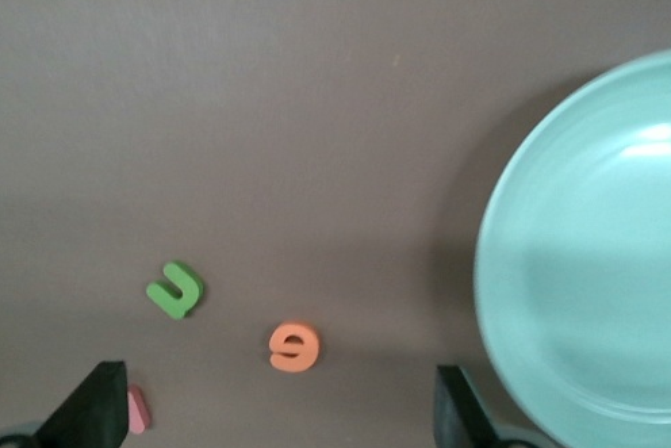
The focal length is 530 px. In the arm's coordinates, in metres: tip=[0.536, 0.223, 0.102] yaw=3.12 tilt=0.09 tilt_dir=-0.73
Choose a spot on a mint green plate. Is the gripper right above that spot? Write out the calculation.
Mint green plate: pixel (612, 252)
Where the gripper would land: (312, 290)
Gap right in the image ≈ 0.149 m
Gap up in the image ≈ 0.020 m
Image right, in the arm's axes = (cos(yaw), sin(yaw)) = (cos(3.12), sin(3.12)) = (-1.000, 0.022)
Image up, in the arm's axes = (-sin(yaw), cos(yaw)) = (-0.022, -1.000)
Move = gap right × image right + gap up × image up = 0.149 × (-1.000, 0.022) + 0.020 × (-0.022, -1.000) = (-0.149, -0.017) m
Goal = tip + move = (0.536, 0.223) + (-0.149, -0.017) = (0.387, 0.206) m
Length of the move = √((-0.149)² + (-0.017)²) = 0.150 m
Lined up (within 0.02 m)? 0.150 ≥ 0.02, so no
